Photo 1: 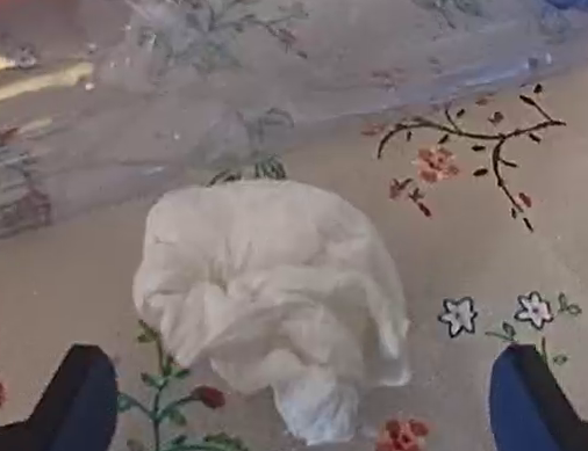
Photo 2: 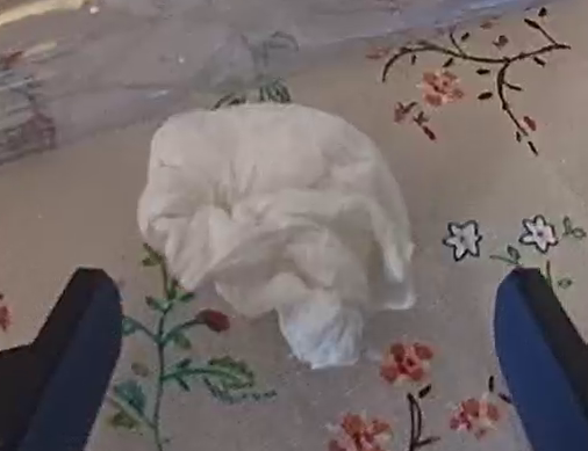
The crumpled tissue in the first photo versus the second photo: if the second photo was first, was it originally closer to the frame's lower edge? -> no
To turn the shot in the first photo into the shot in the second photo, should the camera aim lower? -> yes
